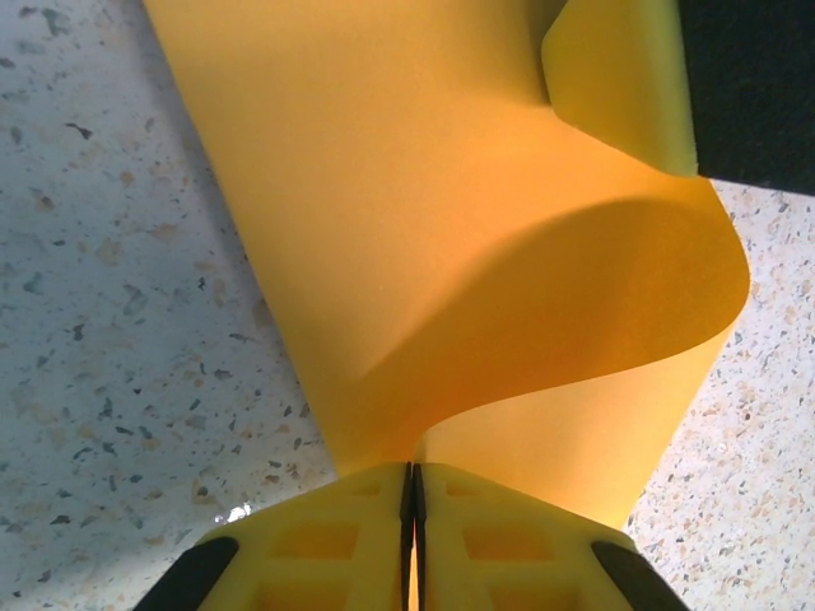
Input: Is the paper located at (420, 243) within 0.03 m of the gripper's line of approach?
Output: No.
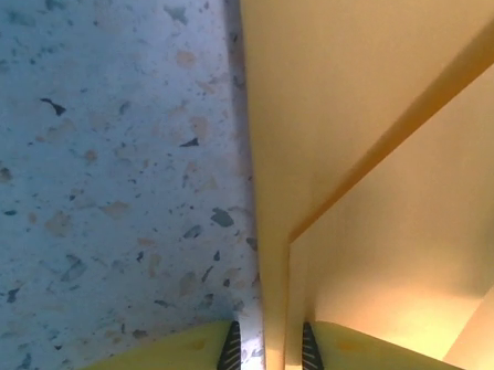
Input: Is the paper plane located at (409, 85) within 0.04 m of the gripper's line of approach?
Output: No.
